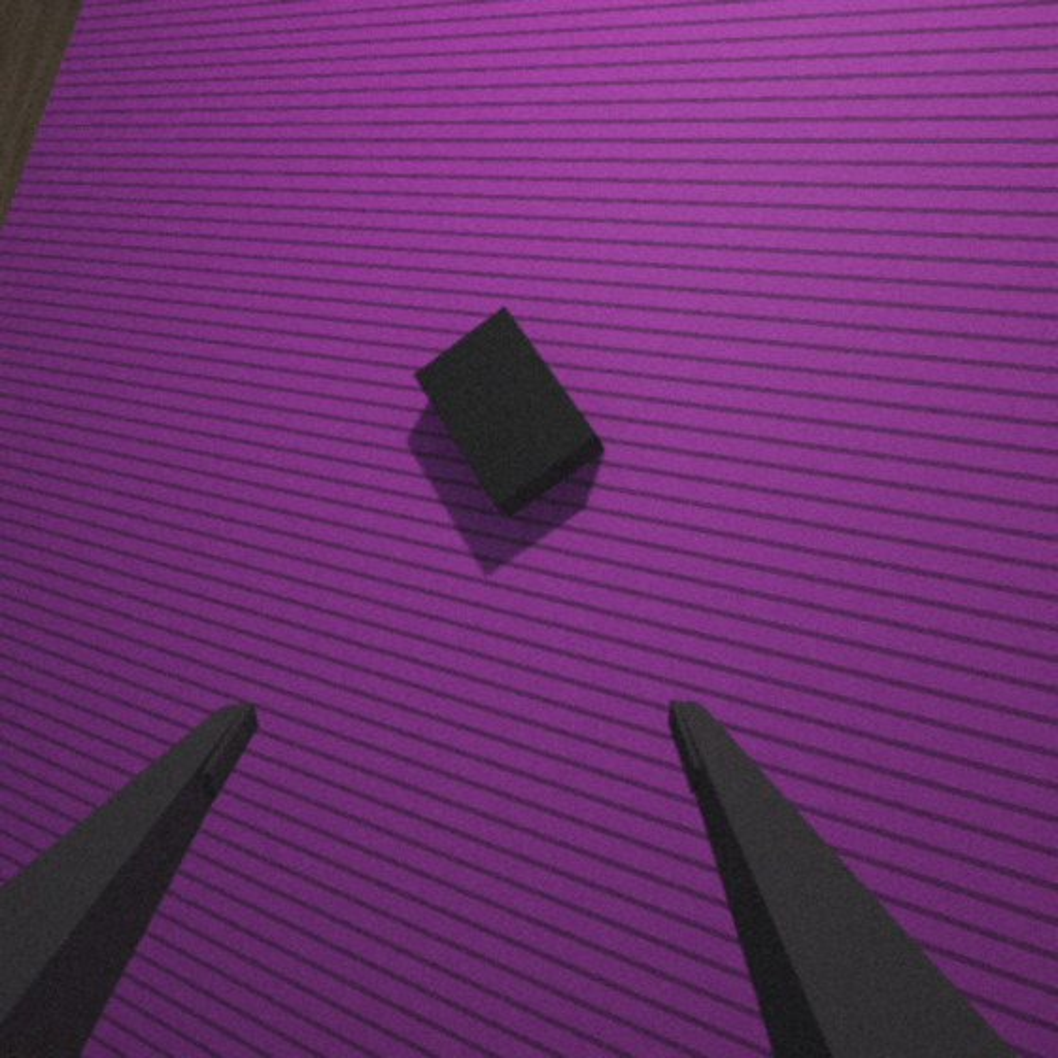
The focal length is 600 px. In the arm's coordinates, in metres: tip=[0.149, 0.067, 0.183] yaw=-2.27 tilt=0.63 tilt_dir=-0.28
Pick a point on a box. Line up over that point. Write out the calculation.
Box: at (509, 412)
Where the gripper would land, going straight down: (620, 659)
Offset right in the image: about -0.051 m
Offset up in the image: about 0.129 m
Image right, in the arm's axes = (cos(yaw), sin(yaw)) = (cos(-2.27), sin(-2.27)) = (-0.644, -0.765)
Image up, in the arm's axes = (-sin(yaw), cos(yaw)) = (0.765, -0.644)
Move = offset right * image right + offset up * image up = -0.051 * (-0.644, -0.765) + 0.129 * (0.765, -0.644) = (0.132, -0.044) m
New position = tip + move = (0.149, 0.067) + (0.132, -0.044) = (0.281, 0.023) m
Distance to move = sqrt(0.132^2 + (-0.044)^2) = 0.139 m
Already lined up (within 0.02 m)? 0.139 >= 0.02, so no
